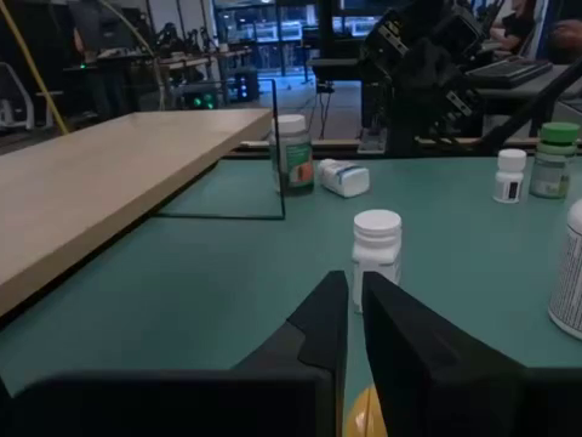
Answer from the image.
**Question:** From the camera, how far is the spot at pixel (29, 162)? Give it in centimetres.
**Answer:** Estimated at 33.5 cm.

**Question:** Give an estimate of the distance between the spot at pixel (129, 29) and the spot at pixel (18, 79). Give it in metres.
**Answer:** Close to 1.291 m.

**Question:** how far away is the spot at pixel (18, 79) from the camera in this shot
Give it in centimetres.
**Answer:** 441.7 cm, roughly.

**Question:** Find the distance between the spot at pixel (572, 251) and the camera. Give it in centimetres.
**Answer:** Somewhere near 27.2 cm.

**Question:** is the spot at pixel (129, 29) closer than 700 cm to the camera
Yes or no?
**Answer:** yes

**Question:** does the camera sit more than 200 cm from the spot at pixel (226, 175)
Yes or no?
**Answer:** no

